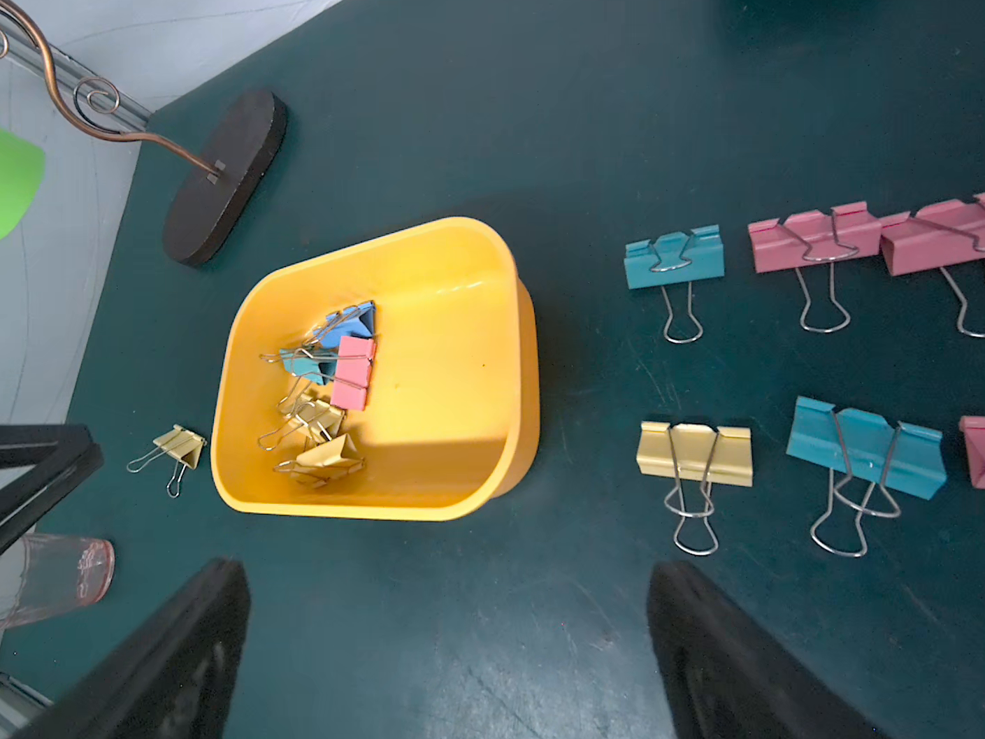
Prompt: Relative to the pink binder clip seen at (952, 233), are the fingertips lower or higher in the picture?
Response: lower

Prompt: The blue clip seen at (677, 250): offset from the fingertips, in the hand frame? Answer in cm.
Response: right by 13.5 centimetres, then up by 0.2 centimetres, then forward by 19.5 centimetres

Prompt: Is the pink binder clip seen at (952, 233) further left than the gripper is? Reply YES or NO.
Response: NO

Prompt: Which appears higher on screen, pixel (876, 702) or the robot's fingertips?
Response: the robot's fingertips

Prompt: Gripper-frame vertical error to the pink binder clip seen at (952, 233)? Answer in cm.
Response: up by 2.7 centimetres

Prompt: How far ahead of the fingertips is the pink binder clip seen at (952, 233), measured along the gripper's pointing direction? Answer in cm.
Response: 14.2 centimetres

